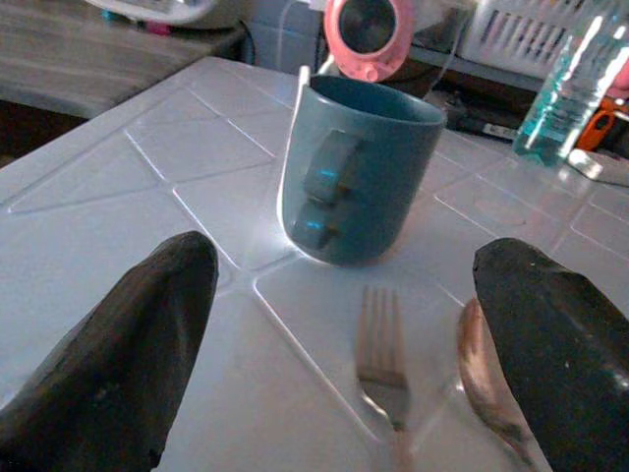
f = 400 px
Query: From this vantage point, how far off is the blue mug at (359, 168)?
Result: 18.7 cm
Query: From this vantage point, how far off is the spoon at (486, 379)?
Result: 16.1 cm
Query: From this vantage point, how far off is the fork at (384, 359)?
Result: 17.4 cm
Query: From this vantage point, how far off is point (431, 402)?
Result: 16.1 cm
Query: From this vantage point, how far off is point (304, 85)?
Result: 19.5 cm
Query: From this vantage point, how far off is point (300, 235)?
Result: 21.6 cm
